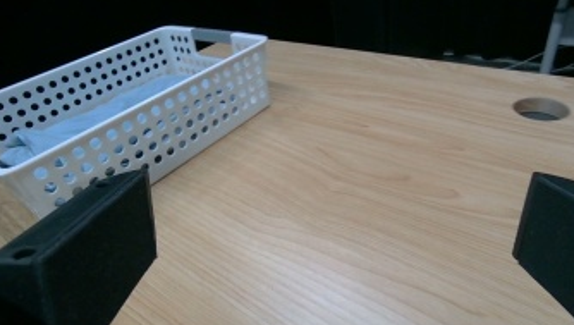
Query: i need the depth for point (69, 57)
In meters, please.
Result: About 1.075 meters
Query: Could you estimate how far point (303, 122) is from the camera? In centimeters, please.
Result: About 42.1 centimeters
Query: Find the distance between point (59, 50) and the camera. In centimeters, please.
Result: About 104.9 centimeters
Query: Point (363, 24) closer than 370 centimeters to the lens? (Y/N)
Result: Y
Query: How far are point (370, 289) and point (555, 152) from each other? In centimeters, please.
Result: About 21.5 centimeters
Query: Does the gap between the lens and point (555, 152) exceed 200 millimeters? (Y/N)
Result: Y
